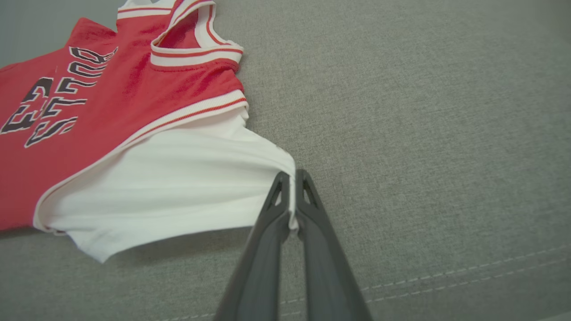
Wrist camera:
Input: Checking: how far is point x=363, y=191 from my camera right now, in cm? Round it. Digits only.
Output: 13
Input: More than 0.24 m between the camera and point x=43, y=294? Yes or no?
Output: No
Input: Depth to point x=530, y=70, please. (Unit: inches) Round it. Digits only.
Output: 6
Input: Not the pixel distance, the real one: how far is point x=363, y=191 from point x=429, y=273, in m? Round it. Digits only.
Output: 0.05
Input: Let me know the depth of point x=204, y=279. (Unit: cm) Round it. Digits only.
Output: 13
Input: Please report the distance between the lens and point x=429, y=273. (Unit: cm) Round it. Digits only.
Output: 11
